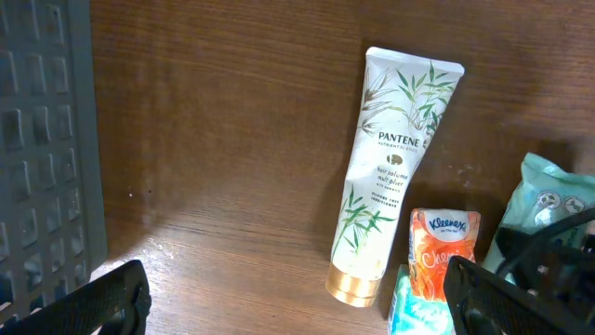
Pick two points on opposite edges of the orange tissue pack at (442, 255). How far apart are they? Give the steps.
True span ≈ 7.8 cm
Endpoints: (438, 301), (446, 210)
Span in the image = √((446 - 438)² + (301 - 210)²) = 91 px
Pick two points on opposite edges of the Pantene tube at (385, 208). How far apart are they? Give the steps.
True span ≈ 21.2 cm
Endpoints: (367, 305), (416, 56)
Span in the image = √((416 - 367)² + (305 - 56)²) = 254 px
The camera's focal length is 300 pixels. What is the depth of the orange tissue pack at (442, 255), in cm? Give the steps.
Distance from the camera = focal length × true span / span in the image = 300 × 7.8 / 91 = 25.7 cm
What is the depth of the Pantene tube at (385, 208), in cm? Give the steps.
Distance from the camera = focal length × true span / span in the image = 300 × 21.2 / 254 = 25.0 cm
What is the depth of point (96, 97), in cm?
29.2
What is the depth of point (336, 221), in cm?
29.3
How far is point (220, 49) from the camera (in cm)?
26.7
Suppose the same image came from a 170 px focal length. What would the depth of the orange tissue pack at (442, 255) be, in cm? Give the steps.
Distance from the camera = focal length × true span / span in the image = 170 × 7.8 / 91 = 14.6 cm
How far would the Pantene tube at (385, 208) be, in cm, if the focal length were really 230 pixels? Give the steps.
Distance from the camera = focal length × true span / span in the image = 230 × 21.2 / 254 = 19.2 cm
